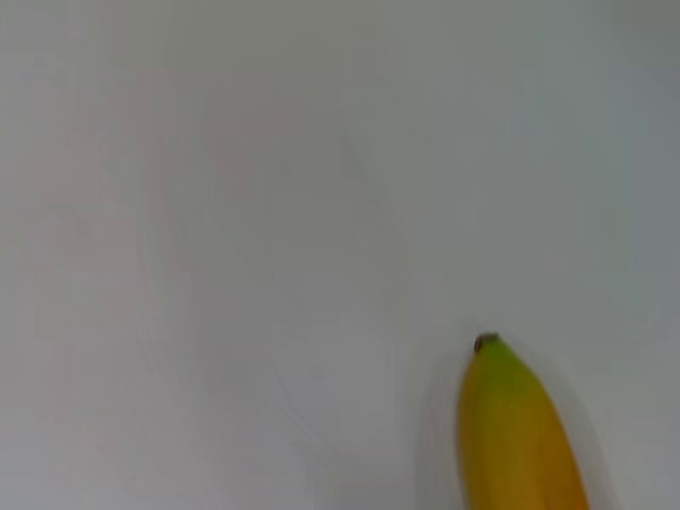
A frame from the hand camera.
I'd like the distance from the camera to pixel <311, 26>. Reply in plain English.
=> It's roughly 30.8 centimetres from the lens.
what is distance of pixel <537, 60> to the camera
Reply in plain English.
=> Approximately 31.4 centimetres.
What's the camera depth reading for pixel <605, 232>? Reply in plain English.
=> About 29.3 centimetres from the camera.
Are the camera and pixel <425, 77> separated by more than 20 centimetres? Return a boolean.
=> true
How far apart, point to point, are pixel <309, 165> and pixel <262, 82>? Reply in plain English.
=> Roughly 4.7 centimetres.
What is the distance between pixel <605, 232> and pixel <311, 26>, measured point to point? Reply in plain English.
=> Roughly 16.5 centimetres in a straight line.
How far is pixel <309, 165> from where the picture was taken? Reply in plain English.
=> Depth: 28.6 centimetres.
What distance separates pixel <262, 82> from the camera? Reply in plain English.
=> Maybe 29.8 centimetres.
